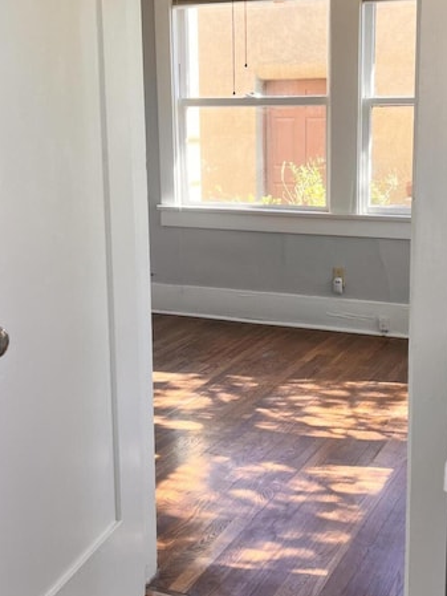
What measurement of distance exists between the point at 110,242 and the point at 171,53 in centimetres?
341

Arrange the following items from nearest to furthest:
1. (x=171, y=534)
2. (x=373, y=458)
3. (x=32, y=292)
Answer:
(x=32, y=292)
(x=171, y=534)
(x=373, y=458)

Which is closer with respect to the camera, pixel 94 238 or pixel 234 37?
pixel 94 238

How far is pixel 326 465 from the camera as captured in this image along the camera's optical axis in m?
3.15

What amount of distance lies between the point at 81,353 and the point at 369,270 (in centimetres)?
317

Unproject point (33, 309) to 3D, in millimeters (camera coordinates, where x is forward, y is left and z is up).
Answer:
(1661, 381, -22)

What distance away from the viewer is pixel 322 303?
4964mm

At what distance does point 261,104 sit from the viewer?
498 cm

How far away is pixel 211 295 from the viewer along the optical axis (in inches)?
208

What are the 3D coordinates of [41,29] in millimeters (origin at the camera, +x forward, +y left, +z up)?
(1617, 364, 538)

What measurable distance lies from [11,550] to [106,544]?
43cm

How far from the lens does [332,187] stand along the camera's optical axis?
4821 mm

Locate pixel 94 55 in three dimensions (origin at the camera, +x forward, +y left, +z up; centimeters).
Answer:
(183, 29, 55)

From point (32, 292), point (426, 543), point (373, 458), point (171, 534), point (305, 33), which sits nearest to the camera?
point (32, 292)

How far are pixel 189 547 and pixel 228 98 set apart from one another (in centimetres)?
320

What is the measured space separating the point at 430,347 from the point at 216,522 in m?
1.17

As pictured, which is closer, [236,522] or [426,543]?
[426,543]

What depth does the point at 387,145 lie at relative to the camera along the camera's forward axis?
15.4 ft

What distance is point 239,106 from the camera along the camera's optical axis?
16.6 ft

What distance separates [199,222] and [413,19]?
1807 millimetres

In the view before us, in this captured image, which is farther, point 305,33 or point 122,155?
point 305,33

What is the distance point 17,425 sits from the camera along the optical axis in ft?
5.35

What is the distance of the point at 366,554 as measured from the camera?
2.51 metres
